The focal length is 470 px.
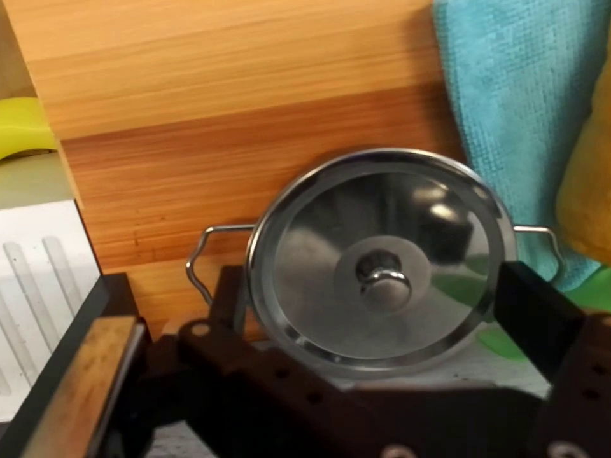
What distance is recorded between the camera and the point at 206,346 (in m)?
0.103

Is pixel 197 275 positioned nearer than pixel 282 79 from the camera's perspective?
No

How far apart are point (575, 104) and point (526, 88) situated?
0.064ft

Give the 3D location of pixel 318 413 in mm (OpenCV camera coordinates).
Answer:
(2, 31, 77)

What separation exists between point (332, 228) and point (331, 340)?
0.161ft

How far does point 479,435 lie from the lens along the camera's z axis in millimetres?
81

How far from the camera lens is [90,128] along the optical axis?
0.181m

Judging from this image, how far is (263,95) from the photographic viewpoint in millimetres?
177

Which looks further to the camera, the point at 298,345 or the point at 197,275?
the point at 197,275

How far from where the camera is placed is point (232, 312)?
123 mm

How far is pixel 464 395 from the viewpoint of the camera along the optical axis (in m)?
0.091

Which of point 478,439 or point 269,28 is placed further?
point 269,28

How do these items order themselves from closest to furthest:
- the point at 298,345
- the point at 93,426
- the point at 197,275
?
the point at 93,426 → the point at 298,345 → the point at 197,275

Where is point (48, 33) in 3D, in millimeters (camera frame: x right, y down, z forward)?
(-93, -71, 166)

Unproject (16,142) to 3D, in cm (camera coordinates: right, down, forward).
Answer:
(-16.3, -4.9, 25.9)

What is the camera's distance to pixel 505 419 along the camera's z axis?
0.278 feet

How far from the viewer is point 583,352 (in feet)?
0.314

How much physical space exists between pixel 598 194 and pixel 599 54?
0.049 m

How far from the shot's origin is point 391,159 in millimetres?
160

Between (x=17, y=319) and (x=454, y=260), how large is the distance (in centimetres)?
19.8

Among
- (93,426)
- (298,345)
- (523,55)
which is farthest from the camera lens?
(298,345)

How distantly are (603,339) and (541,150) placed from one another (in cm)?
9.4

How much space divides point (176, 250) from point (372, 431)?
0.493 feet
